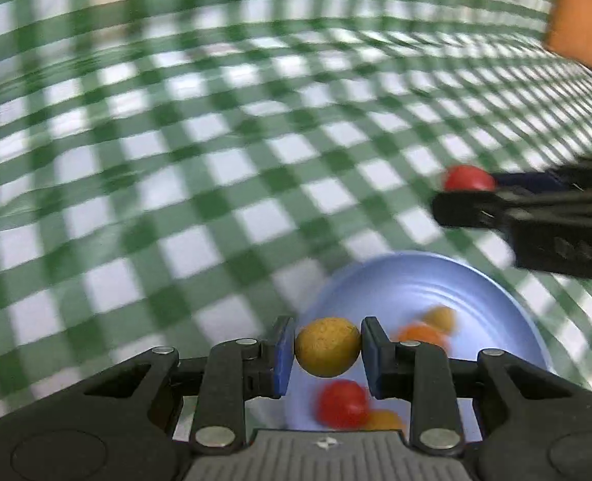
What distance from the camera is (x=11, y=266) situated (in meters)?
0.22

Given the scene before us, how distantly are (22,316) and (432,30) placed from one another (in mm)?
696

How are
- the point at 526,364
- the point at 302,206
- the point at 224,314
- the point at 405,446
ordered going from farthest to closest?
1. the point at 302,206
2. the point at 224,314
3. the point at 526,364
4. the point at 405,446

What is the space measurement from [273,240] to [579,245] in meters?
0.22

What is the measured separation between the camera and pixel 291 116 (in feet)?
1.18

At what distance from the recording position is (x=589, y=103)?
65.0cm

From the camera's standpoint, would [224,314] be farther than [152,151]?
No

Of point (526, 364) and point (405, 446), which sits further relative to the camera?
point (526, 364)

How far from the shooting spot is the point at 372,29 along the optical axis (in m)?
0.51

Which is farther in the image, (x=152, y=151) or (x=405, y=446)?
(x=152, y=151)

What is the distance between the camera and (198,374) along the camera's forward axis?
0.310 ft

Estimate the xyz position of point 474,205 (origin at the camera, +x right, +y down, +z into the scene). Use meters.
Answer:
(0.076, -0.015, 0.150)

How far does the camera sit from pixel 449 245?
1.041 ft

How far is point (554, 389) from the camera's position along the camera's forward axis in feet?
0.22

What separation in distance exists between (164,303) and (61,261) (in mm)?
83

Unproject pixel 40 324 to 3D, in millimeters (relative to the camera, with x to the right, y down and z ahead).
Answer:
(-169, 55, 207)

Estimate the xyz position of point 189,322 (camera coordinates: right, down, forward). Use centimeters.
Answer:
(-7.0, 5.3, 23.9)

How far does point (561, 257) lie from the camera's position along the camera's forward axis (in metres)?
0.09

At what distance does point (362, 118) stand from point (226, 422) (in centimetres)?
36.3

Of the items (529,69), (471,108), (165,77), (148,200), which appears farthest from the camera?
(529,69)

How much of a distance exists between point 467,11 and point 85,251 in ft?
2.38

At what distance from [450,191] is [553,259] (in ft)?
0.25

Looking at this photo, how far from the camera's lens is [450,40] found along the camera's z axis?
1.854 feet
